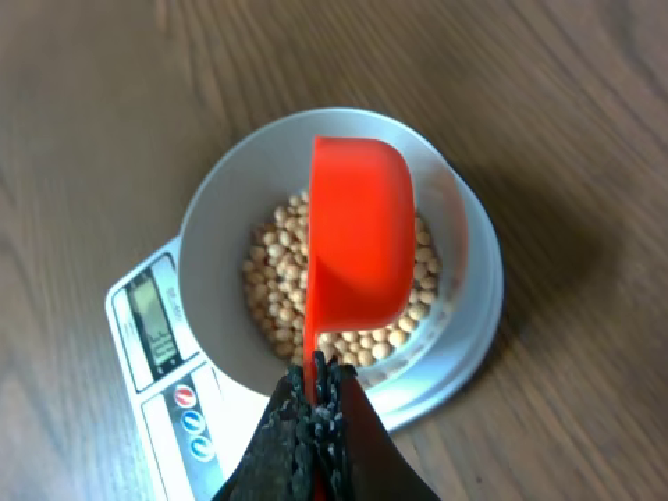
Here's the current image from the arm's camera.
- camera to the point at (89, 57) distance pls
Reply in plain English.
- Maybe 38.2 centimetres.
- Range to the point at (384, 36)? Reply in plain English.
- 29.5 centimetres from the camera.
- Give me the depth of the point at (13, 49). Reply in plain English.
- 42.4 centimetres.
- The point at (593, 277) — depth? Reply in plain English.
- I'd estimate 21.9 centimetres.
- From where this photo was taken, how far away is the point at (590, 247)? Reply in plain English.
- It's 22.3 centimetres away.
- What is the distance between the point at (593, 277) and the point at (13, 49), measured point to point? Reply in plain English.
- Best guess: 53.1 centimetres.
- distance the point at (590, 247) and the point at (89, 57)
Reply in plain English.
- About 41.0 centimetres, straight-line.
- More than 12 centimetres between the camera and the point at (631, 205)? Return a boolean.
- true
